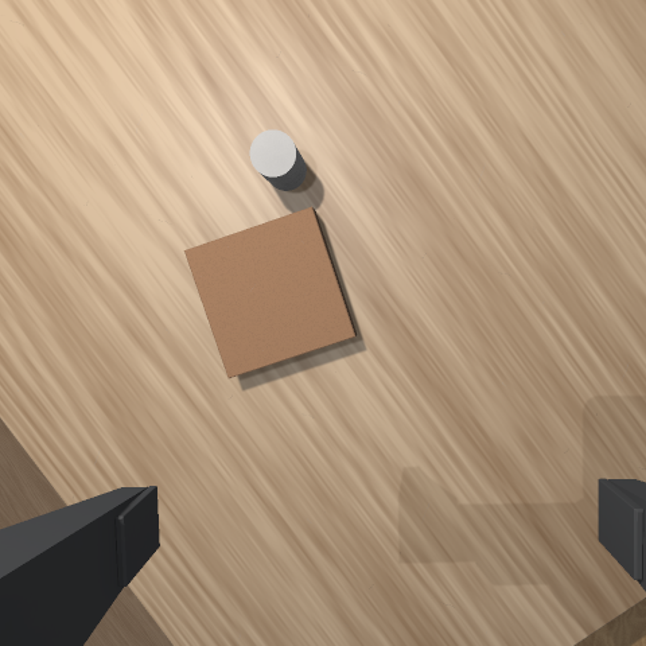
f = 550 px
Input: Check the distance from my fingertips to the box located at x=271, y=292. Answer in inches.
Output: ~12.3 in
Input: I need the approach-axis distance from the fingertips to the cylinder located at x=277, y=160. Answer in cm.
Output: ~26.9 cm
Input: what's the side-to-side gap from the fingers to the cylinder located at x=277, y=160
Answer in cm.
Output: 6.8 cm left
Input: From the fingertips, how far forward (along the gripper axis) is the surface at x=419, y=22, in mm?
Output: ~322 mm
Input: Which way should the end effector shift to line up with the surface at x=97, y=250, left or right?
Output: left
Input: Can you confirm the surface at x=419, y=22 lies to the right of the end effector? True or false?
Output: true
